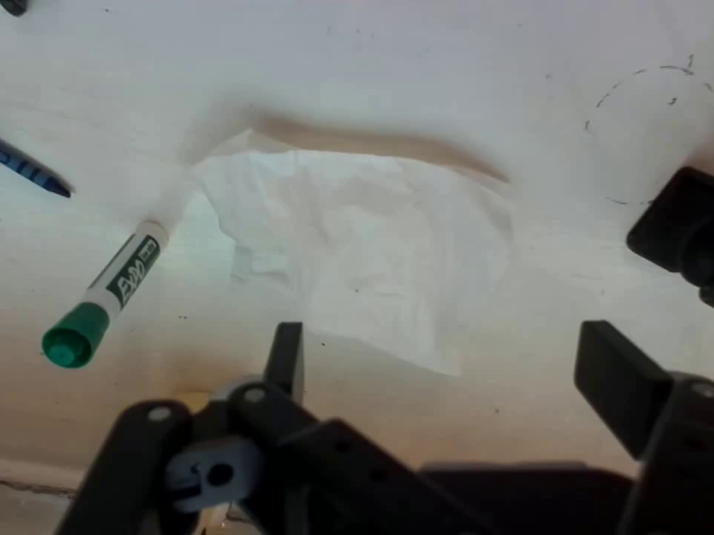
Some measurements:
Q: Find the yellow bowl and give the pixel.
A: I can't answer that: there isn't a yellow bowl in the photo.
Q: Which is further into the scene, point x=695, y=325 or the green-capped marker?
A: point x=695, y=325
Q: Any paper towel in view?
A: yes
